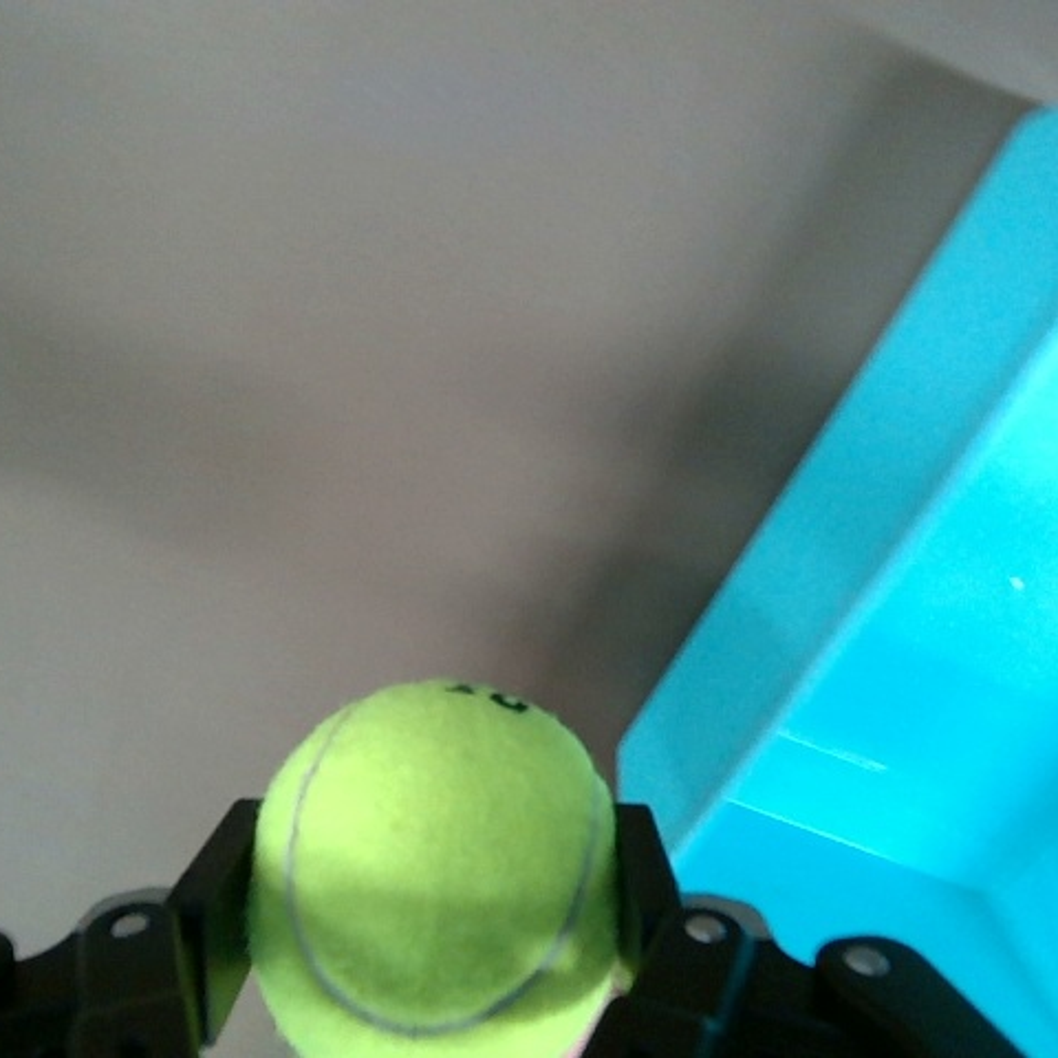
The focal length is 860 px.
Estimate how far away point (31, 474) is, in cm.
33.1
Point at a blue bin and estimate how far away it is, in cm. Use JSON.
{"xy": [922, 732], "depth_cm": 39.2}
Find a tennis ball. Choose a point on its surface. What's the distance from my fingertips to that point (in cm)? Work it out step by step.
Where the fingertips would meet: pixel (447, 843), depth ~ 16.4 cm
Tennis ball: pixel (433, 898), depth ~ 12.2 cm
Forward = object depth - fingertip depth = 12.2 - 16.4 = -4.2 cm
Right of the fingertips ~ 0.1 cm
Down from the fingertips ~ -0.7 cm
Distance = sqrt(forward**2 + right**2 + down**2) = sqrt((-4.2)**2 + 0.1**2 + (-0.7)**2) = 4.3 cm
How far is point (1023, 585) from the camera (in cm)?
36.0
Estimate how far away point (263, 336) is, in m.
0.31
